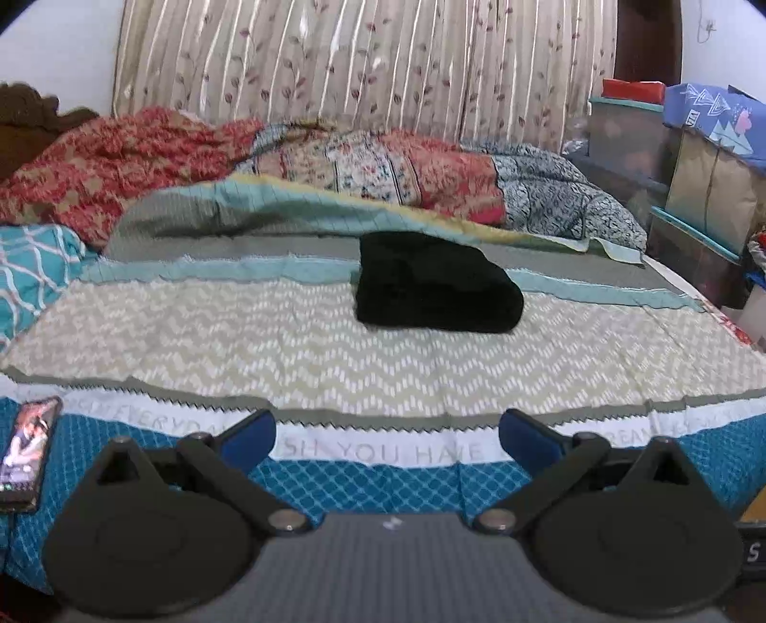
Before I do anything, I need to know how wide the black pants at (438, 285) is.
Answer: 212 millimetres
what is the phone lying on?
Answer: The bed, on its blue part.
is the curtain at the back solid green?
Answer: No, it's pale beige with a leaf pattern.
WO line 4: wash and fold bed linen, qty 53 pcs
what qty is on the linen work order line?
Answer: 53 pcs
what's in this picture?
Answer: A gripper's view of a bed with a patterned bedspread, a folded black cloth, a phone, rumpled bedding along the back, and stacked storage boxes by a curtain.
